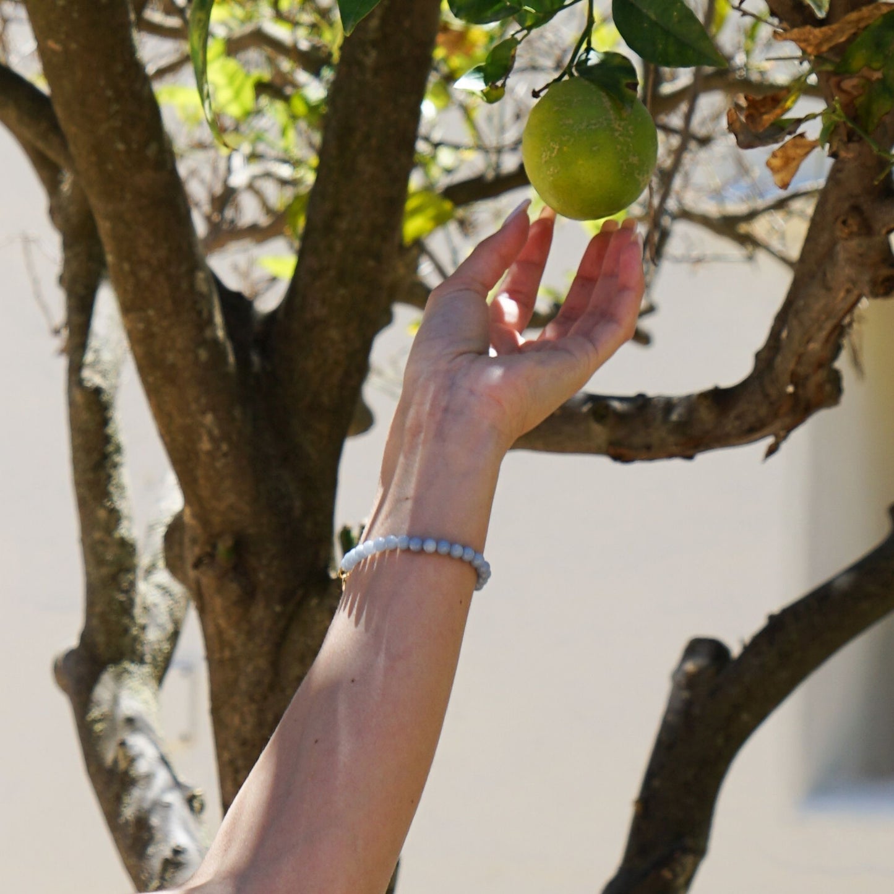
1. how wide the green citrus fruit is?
around 64 mm
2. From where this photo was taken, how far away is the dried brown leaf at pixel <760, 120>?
around 827 mm
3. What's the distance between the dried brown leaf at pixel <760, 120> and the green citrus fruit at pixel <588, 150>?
around 80 mm
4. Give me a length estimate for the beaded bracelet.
around 59 mm
